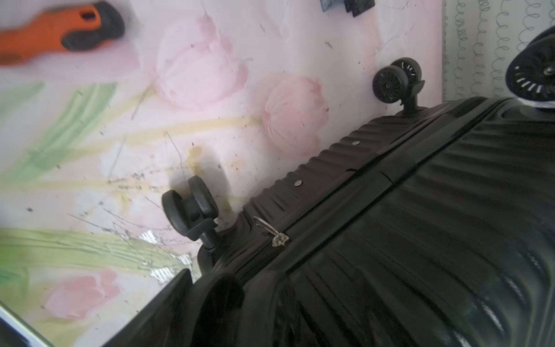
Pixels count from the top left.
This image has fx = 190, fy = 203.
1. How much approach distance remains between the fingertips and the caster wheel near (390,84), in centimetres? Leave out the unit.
26.1
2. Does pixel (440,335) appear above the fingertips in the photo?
no
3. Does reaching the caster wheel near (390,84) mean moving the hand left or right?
right
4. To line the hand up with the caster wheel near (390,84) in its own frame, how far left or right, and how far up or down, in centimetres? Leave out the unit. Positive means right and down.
(18.0, -6.1)
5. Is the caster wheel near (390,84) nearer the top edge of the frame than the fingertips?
yes
